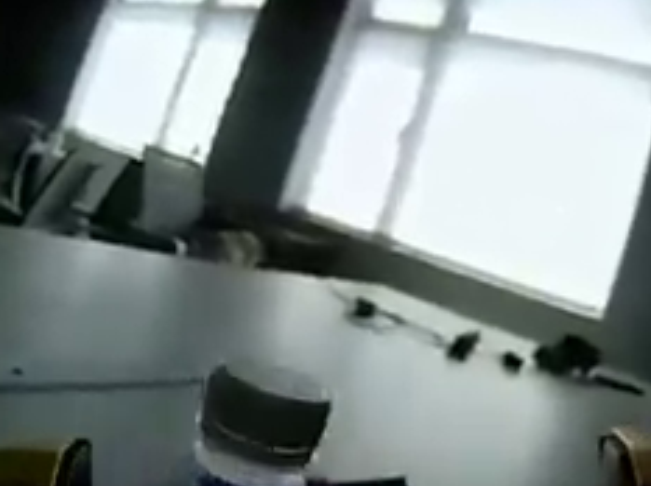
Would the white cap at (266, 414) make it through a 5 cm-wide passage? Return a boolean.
true
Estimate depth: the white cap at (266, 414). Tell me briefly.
13.6 cm from the camera.
